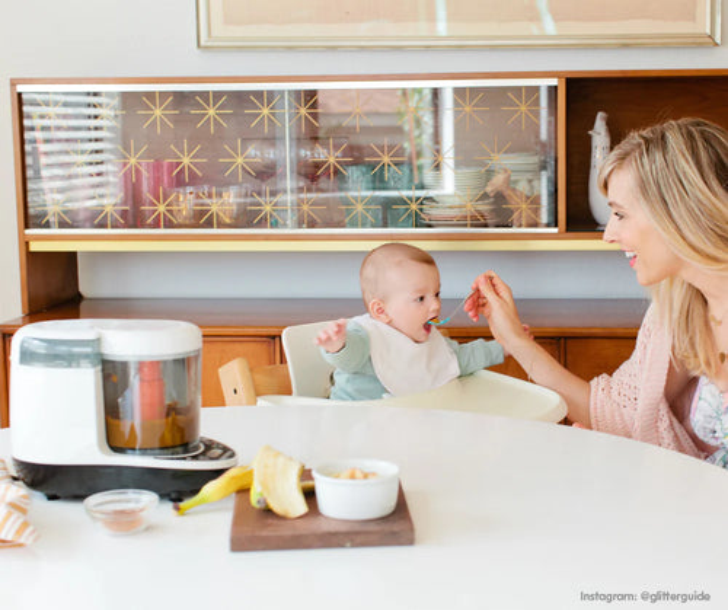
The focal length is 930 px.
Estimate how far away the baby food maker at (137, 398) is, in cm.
118.4
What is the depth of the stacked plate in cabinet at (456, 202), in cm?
306.4
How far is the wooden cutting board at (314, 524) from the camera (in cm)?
102.1
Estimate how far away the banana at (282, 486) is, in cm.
108.4
